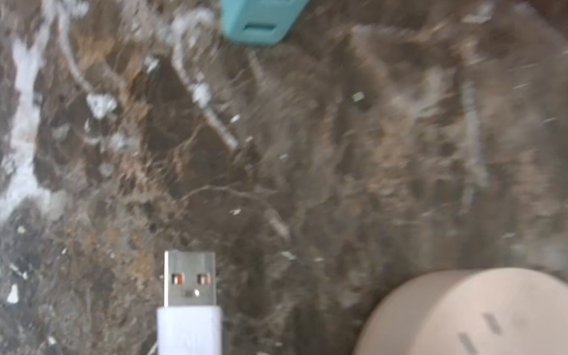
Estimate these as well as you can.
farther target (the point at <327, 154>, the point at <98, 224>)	The point at <327, 154>.
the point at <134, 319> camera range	0.128 m.
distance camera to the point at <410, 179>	0.192 m.
